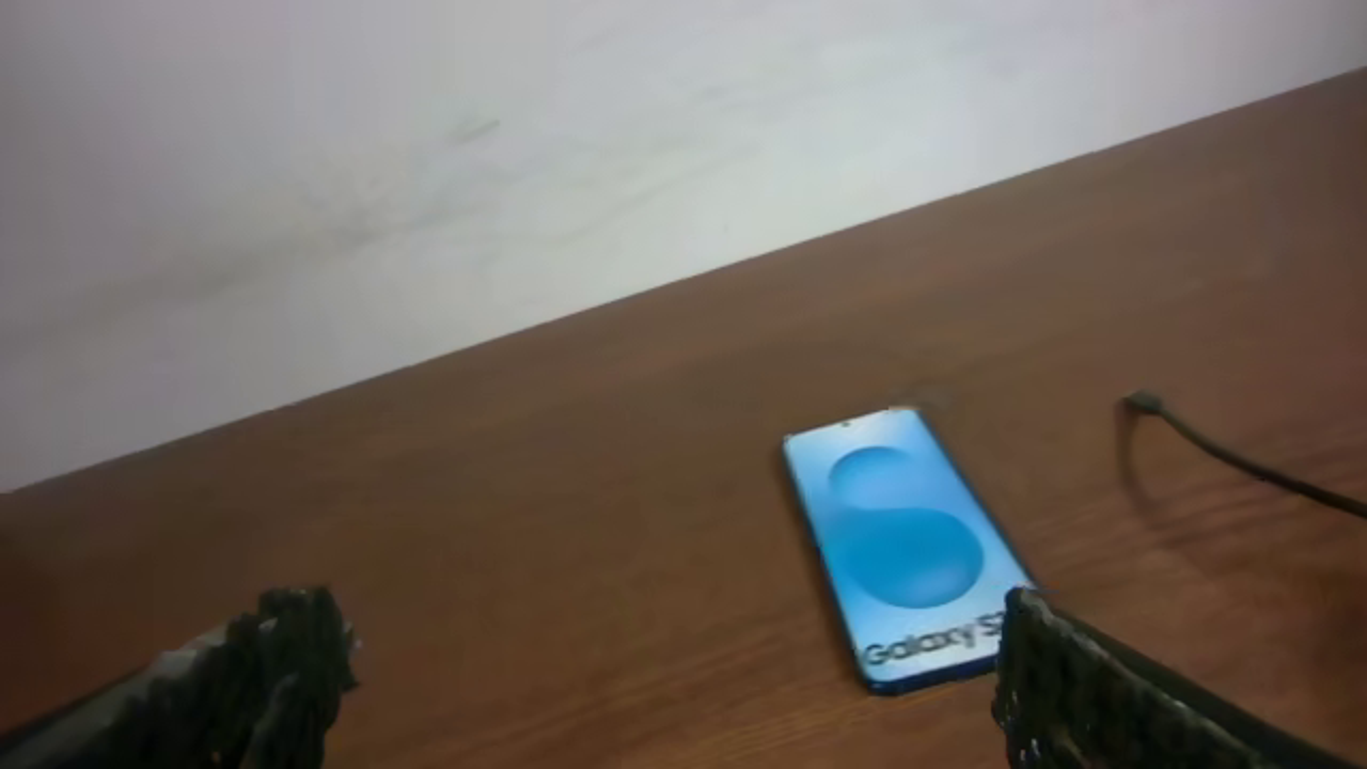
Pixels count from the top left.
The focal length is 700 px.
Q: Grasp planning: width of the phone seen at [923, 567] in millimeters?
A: 74 mm.
